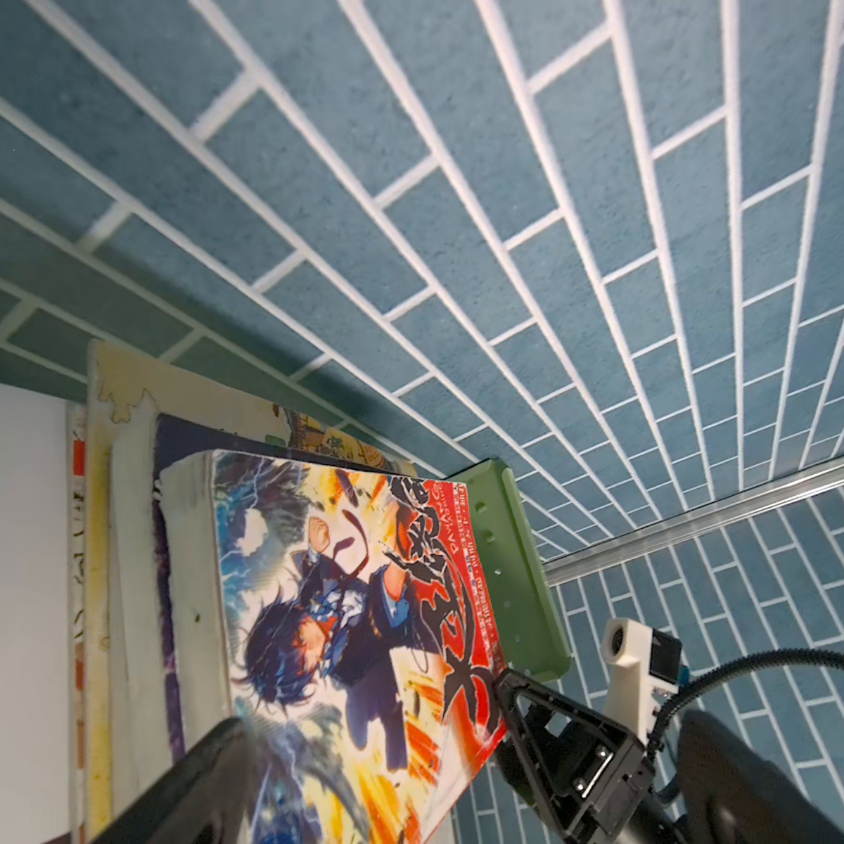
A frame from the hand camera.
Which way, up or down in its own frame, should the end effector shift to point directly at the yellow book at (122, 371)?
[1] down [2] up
2

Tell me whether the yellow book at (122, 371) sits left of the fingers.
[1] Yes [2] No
1

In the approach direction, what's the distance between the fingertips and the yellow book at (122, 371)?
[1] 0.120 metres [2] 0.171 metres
1

